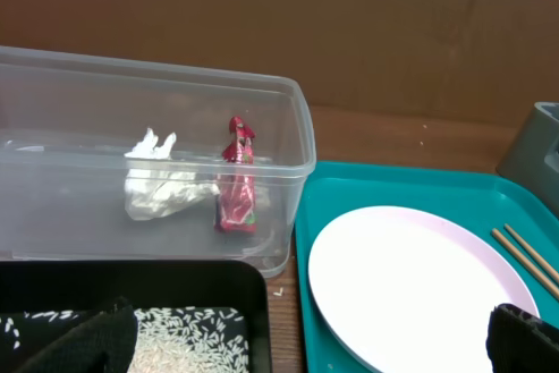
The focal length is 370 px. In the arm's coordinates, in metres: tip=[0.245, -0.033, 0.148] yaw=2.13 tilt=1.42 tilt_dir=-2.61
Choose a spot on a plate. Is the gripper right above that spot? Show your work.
Plate: at (412, 281)
Spot straight below the gripper: below the image
Error right in the image ≈ 0.111 m
Error up in the image ≈ 0.156 m
Image right, in the arm's axes = (cos(yaw), sin(yaw)) = (cos(2.13), sin(2.13)) = (-0.531, 0.848)
Image up, in the arm's axes = (-sin(yaw), cos(yaw)) = (-0.848, -0.531)
Move = error right × image right + error up × image up = 0.111 × (-0.531, 0.848) + 0.156 × (-0.848, -0.531) = (-0.191, 0.011) m
New position = tip + move = (0.245, -0.033) + (-0.191, 0.011) = (0.054, -0.022) m
Distance to move = √((-0.191)² + 0.011²) = 0.191 m
Lined up (within 0.02 m)? 0.191 ≥ 0.02, so no
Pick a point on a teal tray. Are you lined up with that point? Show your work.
Teal tray: at (477, 200)
Spot straight below the gripper: below the image
Error right in the image ≈ 0.228 m
Error up in the image ≈ 0.301 m
Image right, in the arm's axes = (cos(yaw), sin(yaw)) = (cos(2.13), sin(2.13)) = (-0.531, 0.848)
Image up, in the arm's axes = (-sin(yaw), cos(yaw)) = (-0.848, -0.531)
Move = error right × image right + error up × image up = 0.228 × (-0.531, 0.848) + 0.301 × (-0.848, -0.531) = (-0.376, 0.034) m
New position = tip + move = (0.245, -0.033) + (-0.376, 0.034) = (-0.131, 0.001) m
Distance to move = √((-0.376)² + 0.034²) = 0.378 m
Lined up (within 0.02 m)? 0.378 ≥ 0.02, so no
